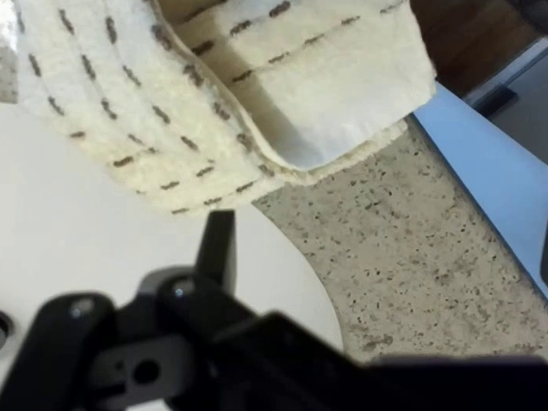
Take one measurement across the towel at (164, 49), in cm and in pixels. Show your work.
Real span ≈ 17.6 cm
Edge pixels: (18, 49), (424, 49)
Span in the image = 424 − 18 = 406 px
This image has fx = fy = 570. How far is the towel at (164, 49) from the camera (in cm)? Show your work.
Distance from the camera = focal length × real span ÷ span in the image = 570 × 17.6 ÷ 406 = 24.7 cm
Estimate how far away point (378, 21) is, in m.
0.254
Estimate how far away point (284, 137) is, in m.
0.266
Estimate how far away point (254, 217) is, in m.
0.327
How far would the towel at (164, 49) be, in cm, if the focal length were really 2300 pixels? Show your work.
Distance from the camera = focal length × real span ÷ span in the image = 2300 × 17.6 ÷ 406 = 99.7 cm
